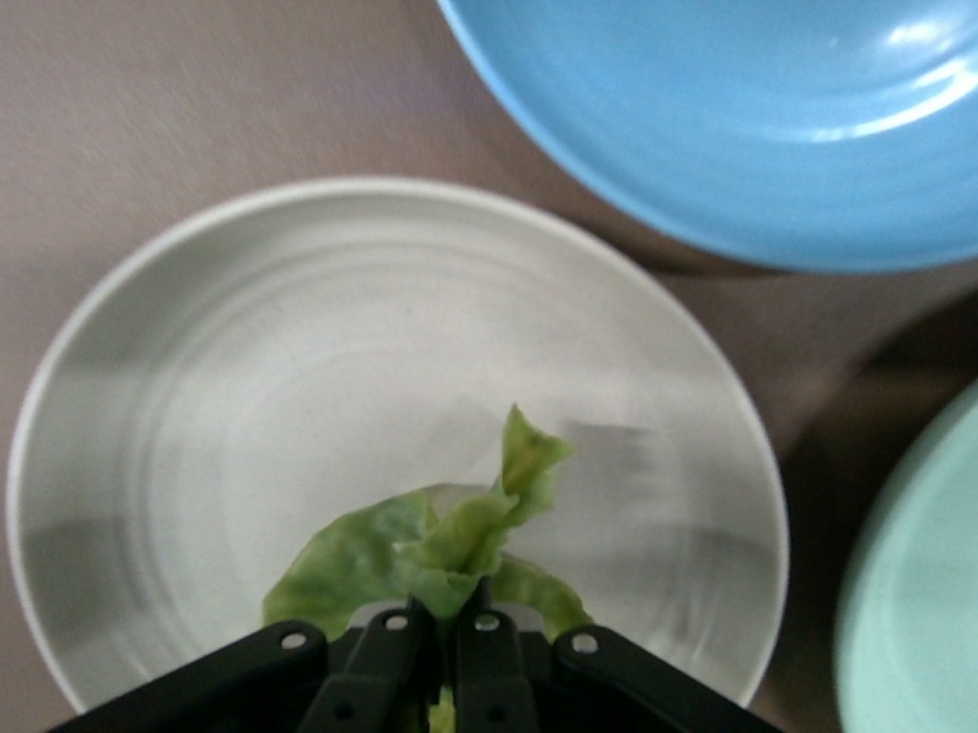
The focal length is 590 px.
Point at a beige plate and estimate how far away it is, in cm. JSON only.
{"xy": [274, 382], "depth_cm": 15.9}
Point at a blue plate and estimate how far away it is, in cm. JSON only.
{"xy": [735, 106], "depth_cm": 13.2}
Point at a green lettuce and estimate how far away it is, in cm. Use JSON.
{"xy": [459, 544], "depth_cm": 13.7}
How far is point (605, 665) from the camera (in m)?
0.104
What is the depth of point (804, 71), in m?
0.131
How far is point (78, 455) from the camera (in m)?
0.155
